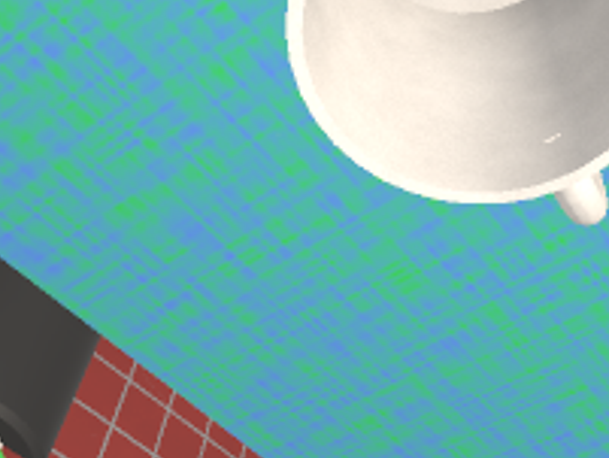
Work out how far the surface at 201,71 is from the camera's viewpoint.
about 27.4 centimeters
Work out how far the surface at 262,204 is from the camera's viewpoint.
about 30.6 centimeters
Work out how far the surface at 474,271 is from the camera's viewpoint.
about 31.5 centimeters
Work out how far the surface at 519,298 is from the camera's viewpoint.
about 32.1 centimeters
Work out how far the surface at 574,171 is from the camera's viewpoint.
about 16.8 centimeters
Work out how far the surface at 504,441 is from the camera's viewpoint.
about 37.6 centimeters
